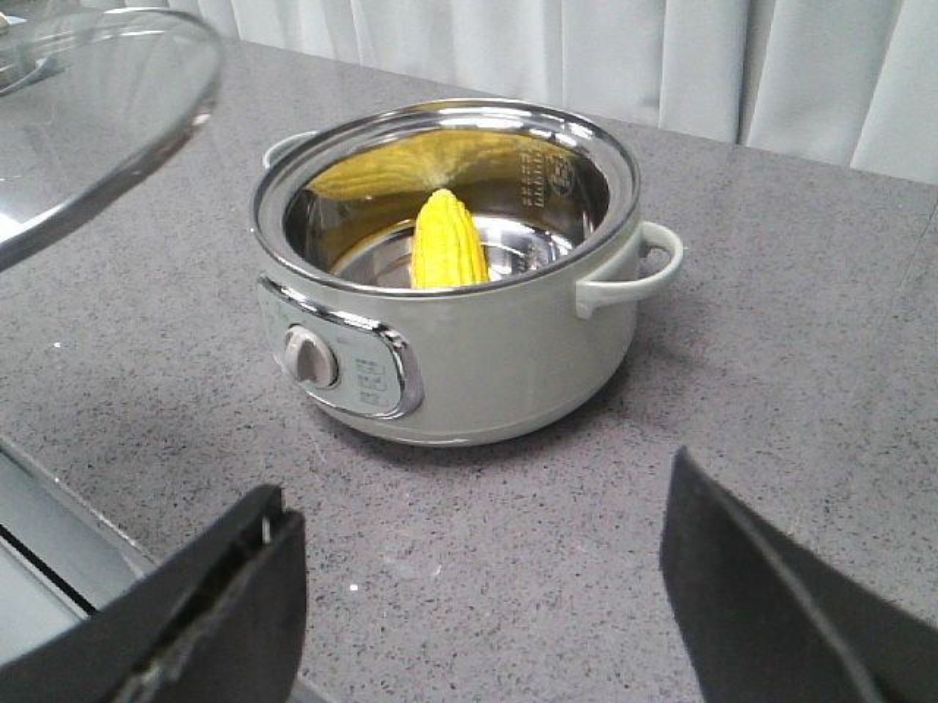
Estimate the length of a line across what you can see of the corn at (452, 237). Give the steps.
Actual size ≈ 4.5 cm
Opposite edges: (413, 239), (479, 236)
Size in the image = √((479 − 413)² + (239 − 236)²) = 66 px
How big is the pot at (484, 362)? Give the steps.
Actual size ≈ 24.0 cm
Opposite edges: (263, 311), (670, 230)
Size in the image = √((670 − 263)² + (311 − 230)²) = 415 px
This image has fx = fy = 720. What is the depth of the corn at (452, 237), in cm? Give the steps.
Distance from the camera = focal length × actual size / size in the image = 720 × 4.5 / 66 = 49.1 cm
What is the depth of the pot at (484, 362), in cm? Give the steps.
Distance from the camera = focal length × actual size / size in the image = 720 × 24.0 / 415 = 41.6 cm
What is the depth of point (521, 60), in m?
0.84
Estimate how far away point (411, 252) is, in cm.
52.9
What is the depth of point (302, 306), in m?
0.39
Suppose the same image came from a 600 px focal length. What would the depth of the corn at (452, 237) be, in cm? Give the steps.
Distance from the camera = focal length × actual size / size in the image = 600 × 4.5 / 66 = 40.9 cm
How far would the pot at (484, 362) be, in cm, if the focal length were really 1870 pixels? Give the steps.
Distance from the camera = focal length × actual size / size in the image = 1870 × 24.0 / 415 = 108.1 cm
